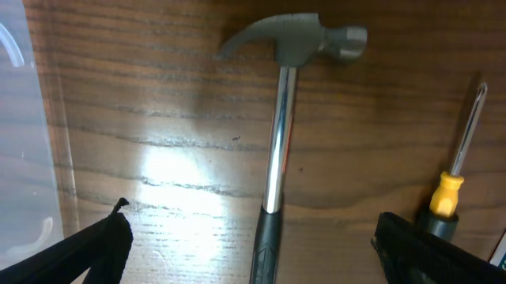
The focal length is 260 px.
Q1. Suppose a robot labels objects in order along a horizontal pass, and the hammer at pixel column 304, row 39 gets an earlier label than the screwdriver at pixel column 438, row 221. Did it start at the right or left?
Options: left | right
A1. left

Q2. If the picture were reflected across its vertical centre line, is the screwdriver at pixel column 438, row 221 then to the right or left of the hammer at pixel column 304, row 39?
Options: left | right
A2. left

